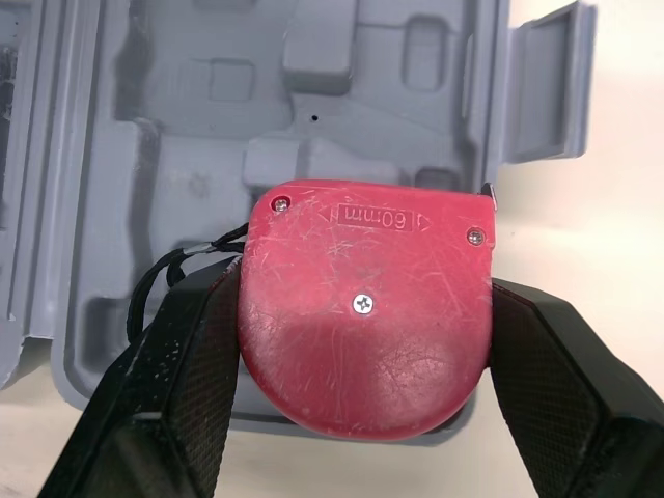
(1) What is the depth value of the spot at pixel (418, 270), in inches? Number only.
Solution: 3.5
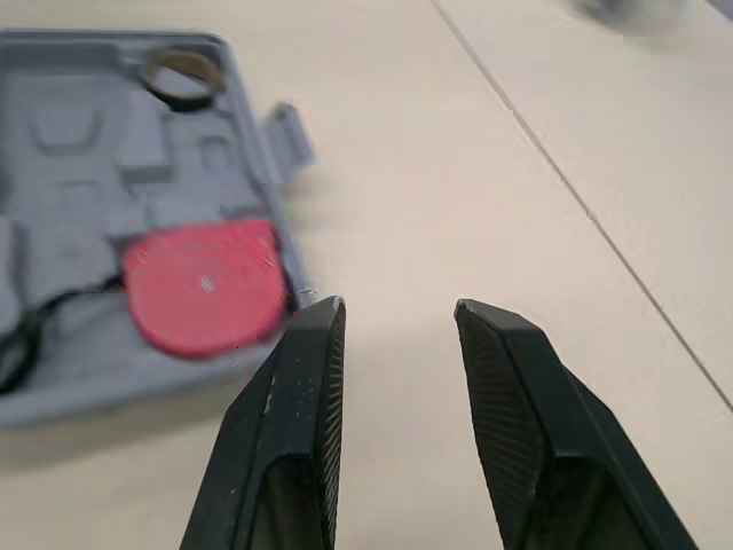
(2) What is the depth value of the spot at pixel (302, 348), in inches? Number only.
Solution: 2.8
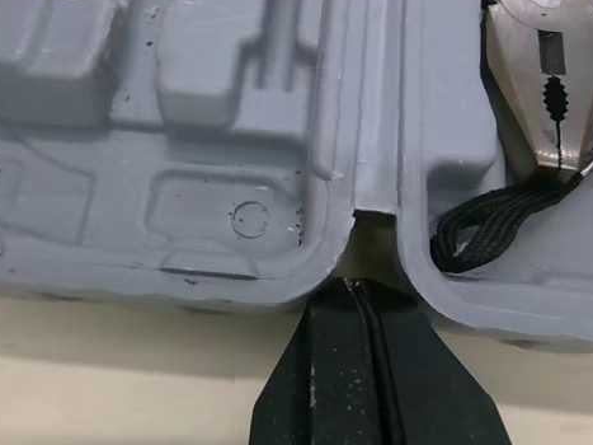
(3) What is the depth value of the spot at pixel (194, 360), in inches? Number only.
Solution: 3.8
